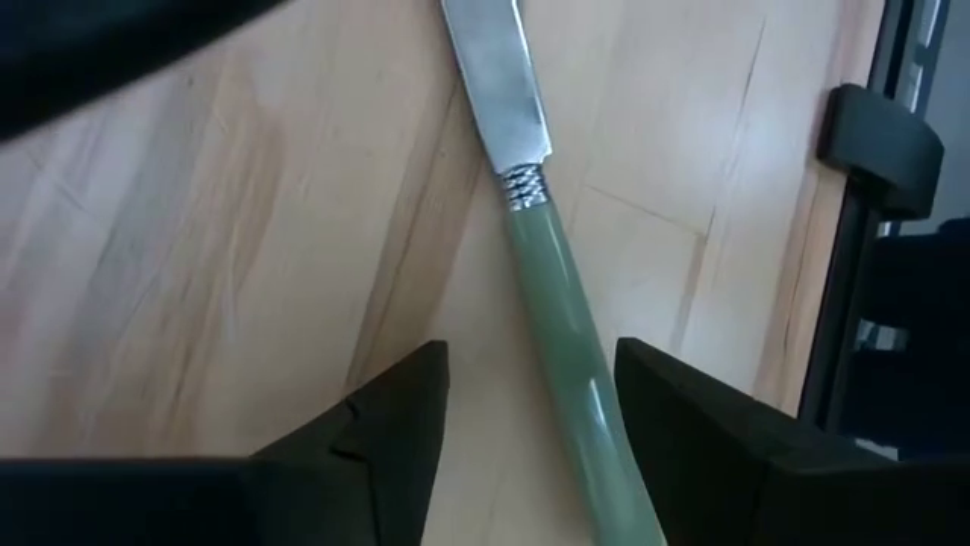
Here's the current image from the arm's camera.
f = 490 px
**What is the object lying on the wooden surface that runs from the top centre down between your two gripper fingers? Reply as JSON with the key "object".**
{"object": "table knife"}

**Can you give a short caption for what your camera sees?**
Green-handled knife between gripper fingers

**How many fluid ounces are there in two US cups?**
16 fluid ounces

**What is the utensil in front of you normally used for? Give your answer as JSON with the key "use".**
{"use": "cutting or spreading food"}

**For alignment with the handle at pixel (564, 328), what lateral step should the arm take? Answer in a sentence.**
It's 0.8 centimeters to the right.

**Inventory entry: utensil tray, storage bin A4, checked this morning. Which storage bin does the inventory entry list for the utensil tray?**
The utensil tray is listed in storage bin A4.

